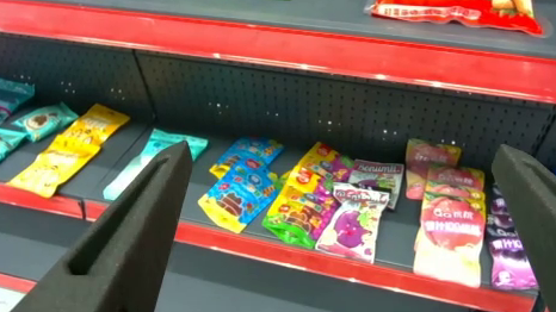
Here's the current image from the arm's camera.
> How much more remote from the camera is pixel (436, 131) than pixel (376, 19) (inches)? Tell me briefly.
13.8 inches.
> I'd like the distance from the camera to pixel (74, 172). Use inches. Tell me briefly.
Maybe 33.0 inches.
> Estimate the real-world distance between pixel (337, 183) and pixel (207, 289). Use inches. Tell me briefly.
Somewhere around 20.2 inches.
> Estimate how far from the lens pixel (81, 143) is. Use inches. Answer in a sentence.
The depth is 35.5 inches.
> Estimate the camera's range to pixel (337, 183). Use inches. Tell me briefly.
Around 28.6 inches.
> Along the viewing direction, how far away is pixel (111, 188) (inches)? Answer in a sentence.
I'd say 30.9 inches.
